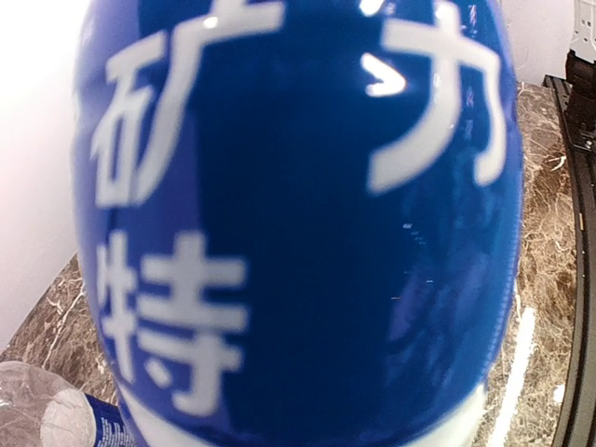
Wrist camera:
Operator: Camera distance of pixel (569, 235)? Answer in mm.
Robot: Close to 283 mm.
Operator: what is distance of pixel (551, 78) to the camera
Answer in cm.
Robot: 51.6 cm from the camera.
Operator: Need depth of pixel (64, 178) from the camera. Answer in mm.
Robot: Depth: 465 mm.
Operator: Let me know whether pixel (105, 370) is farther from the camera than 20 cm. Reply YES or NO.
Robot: YES
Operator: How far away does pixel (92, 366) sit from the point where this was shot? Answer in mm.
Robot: 326 mm from the camera.
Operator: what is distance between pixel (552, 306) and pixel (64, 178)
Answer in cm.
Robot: ~72.1 cm
